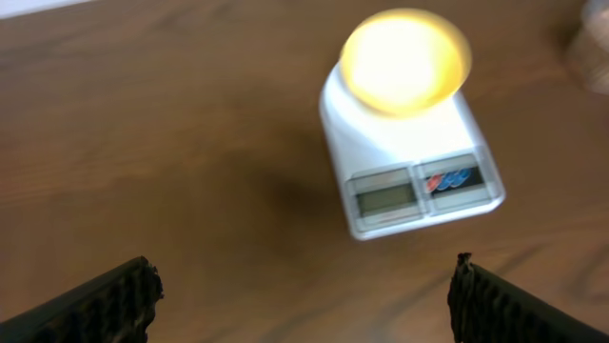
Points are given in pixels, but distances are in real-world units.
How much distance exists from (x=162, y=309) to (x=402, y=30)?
1.228ft

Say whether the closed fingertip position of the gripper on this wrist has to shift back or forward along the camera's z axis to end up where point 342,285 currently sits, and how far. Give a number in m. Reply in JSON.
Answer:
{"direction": "forward", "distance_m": 0.204}

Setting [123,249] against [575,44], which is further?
[575,44]

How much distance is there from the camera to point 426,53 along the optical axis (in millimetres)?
328

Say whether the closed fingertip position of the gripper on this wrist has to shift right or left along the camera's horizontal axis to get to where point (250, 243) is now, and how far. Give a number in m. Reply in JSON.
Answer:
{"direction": "left", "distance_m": 0.058}

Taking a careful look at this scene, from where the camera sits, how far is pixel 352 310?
0.952ft

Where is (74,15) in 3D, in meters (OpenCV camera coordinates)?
(-0.370, -0.248, 0.486)

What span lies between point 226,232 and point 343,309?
5.57 inches

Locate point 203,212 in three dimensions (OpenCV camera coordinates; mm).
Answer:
(-114, 45, 338)

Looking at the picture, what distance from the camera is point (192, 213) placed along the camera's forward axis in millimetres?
338

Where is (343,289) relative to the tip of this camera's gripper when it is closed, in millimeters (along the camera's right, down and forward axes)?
(36, 79, 203)

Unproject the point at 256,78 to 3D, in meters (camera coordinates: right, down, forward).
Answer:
(-0.067, -0.124, 0.411)

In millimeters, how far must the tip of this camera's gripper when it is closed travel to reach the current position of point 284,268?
224

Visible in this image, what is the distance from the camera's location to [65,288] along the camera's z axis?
1.030 ft

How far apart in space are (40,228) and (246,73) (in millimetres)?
301

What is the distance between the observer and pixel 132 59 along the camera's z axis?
440 mm

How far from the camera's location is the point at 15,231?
13.50 inches

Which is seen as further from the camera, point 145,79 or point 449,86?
point 145,79

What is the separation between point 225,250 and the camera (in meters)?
0.320

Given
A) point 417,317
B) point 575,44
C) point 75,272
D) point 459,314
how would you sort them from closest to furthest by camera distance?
point 459,314 < point 417,317 < point 75,272 < point 575,44

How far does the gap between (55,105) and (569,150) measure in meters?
0.641

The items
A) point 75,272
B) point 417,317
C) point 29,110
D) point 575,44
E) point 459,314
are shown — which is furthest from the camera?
point 29,110

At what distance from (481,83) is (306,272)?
1.029 ft

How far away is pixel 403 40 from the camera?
330 millimetres

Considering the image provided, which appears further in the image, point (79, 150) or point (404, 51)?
point (79, 150)

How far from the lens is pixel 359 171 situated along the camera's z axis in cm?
32.2

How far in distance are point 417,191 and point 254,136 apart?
0.195 meters
